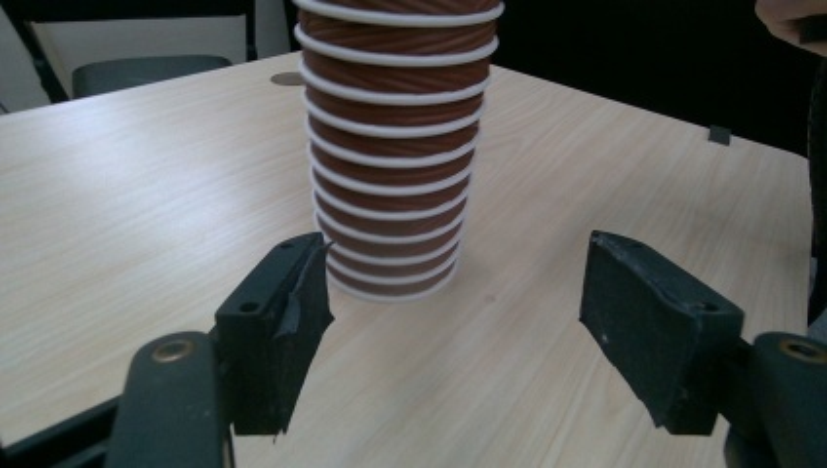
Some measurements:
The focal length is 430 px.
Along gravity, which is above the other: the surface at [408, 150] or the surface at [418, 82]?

the surface at [418, 82]

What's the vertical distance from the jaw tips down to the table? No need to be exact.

4 in

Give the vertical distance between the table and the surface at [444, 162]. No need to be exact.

3 in

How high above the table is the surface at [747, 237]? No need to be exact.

0 in

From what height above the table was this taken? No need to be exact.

7 in

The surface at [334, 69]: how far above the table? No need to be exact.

5 in

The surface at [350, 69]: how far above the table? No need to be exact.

5 in

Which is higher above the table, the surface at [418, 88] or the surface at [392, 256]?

the surface at [418, 88]

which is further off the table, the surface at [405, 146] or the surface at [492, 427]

the surface at [405, 146]

